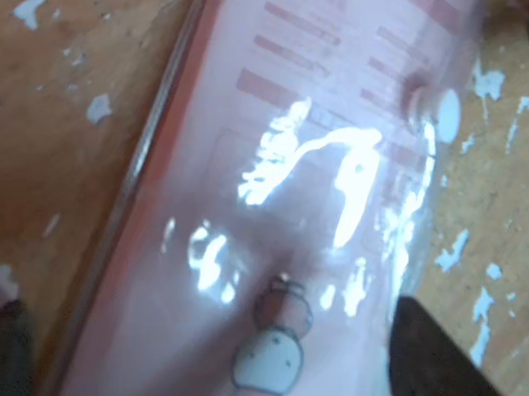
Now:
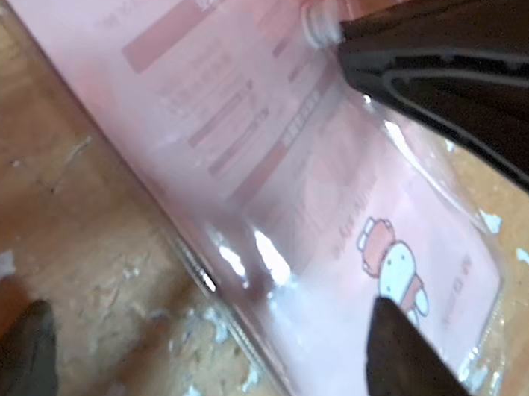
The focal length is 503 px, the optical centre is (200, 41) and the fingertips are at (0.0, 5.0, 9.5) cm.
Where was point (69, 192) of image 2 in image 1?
[156, 44]
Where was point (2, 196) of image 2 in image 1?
[96, 45]
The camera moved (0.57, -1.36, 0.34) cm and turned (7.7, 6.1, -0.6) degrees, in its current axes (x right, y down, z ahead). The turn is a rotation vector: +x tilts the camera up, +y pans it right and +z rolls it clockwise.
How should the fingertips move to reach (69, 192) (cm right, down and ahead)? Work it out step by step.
Match in image 1: (156, 44)
Lens distortion: small, but non-square pixels can throw off triangulation
Estimated depth ≈ 10.3 cm
Right of the camera ≈ -2.7 cm
Down from the camera ≈ 2.9 cm
Offset = (right, down, depth) − fingertips = (-2.7, 2.9, 10.3) − (0.0, 5.0, 9.5) = (-2.7, -2.1, 0.8) cm
If I closed now, would that point be between the fingertips? no
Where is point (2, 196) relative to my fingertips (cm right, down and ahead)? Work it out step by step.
Match in image 1: (96, 45)
Lens distortion: small, but non-square pixels can throw off triangulation
Estimated depth ≈ 9.7 cm
Right of the camera ≈ -3.8 cm
Down from the camera ≈ 2.8 cm
Offset = (right, down, depth) − fingertips = (-3.8, 2.8, 9.7) − (0.0, 5.0, 9.5) = (-3.8, -2.2, 0.2) cm
If I closed now, would that point be between the fingertips? no
